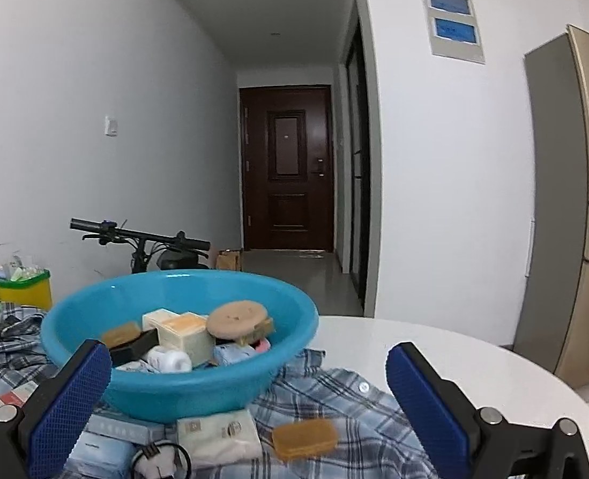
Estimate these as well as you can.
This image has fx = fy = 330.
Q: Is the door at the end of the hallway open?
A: No, the door at the end of the hallway is closed.
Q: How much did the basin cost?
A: Can't tell from the photo.
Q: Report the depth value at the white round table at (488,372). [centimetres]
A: 39.1 cm
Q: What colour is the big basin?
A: Turquoise blue.
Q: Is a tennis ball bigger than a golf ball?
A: Yes, a tennis ball is bigger than a golf ball.
